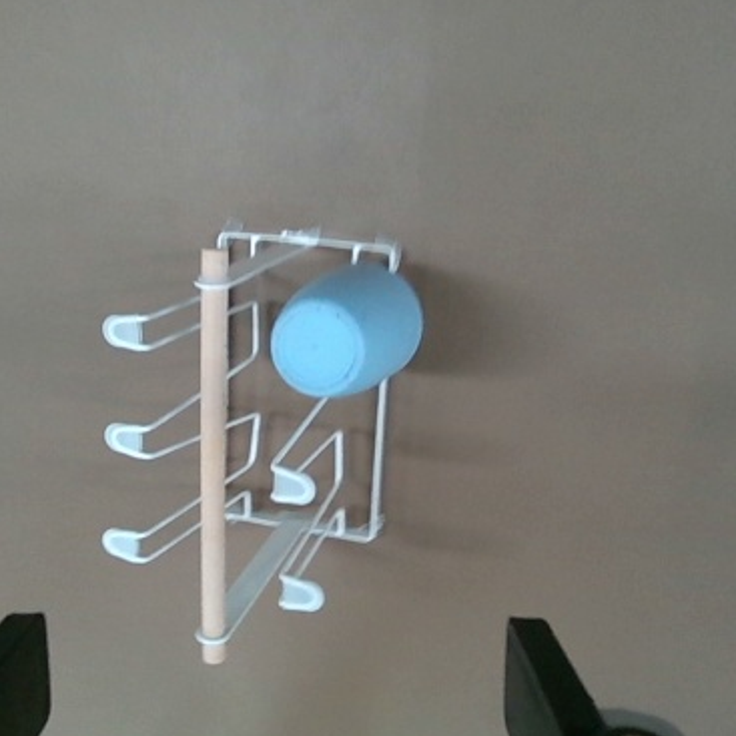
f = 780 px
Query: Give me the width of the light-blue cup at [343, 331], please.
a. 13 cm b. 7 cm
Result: b. 7 cm
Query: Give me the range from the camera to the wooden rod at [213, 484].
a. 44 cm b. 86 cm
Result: a. 44 cm
